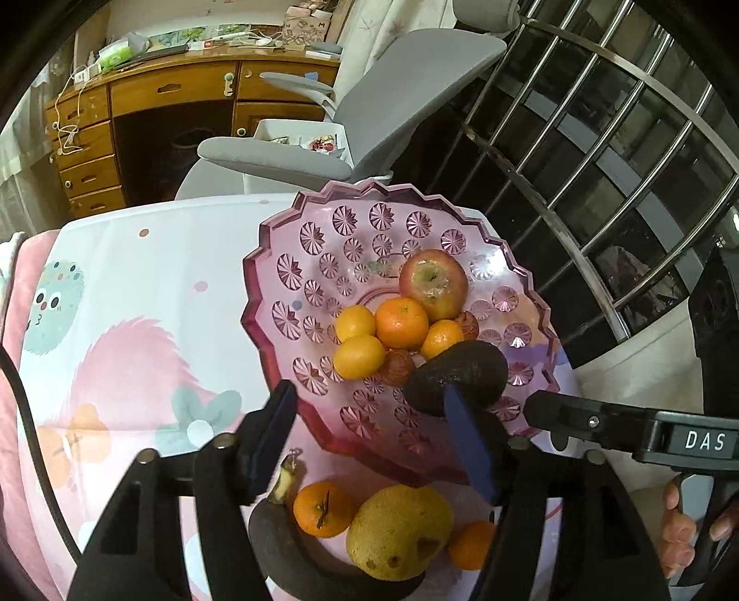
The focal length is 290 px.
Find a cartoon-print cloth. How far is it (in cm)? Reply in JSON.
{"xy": [139, 301], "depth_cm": 19.4}
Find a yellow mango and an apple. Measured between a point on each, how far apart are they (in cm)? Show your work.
Yellow mango: at (398, 532), depth ~ 12.3 cm
Apple: at (433, 283), depth ~ 23.6 cm
Difference in the image plane ~ 15.1 cm
Depth difference = 23.6 - 12.3 = 11.3 cm
Straight-line distance = sqrt(difference in the image plane**2 + depth difference**2) = sqrt(15.1**2 + 11.3**2) = 18.9 cm
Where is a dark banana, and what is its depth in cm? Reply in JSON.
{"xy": [296, 550], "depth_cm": 12.6}
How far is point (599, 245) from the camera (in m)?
0.373
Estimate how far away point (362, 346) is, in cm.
19.9
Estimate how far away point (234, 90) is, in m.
0.644
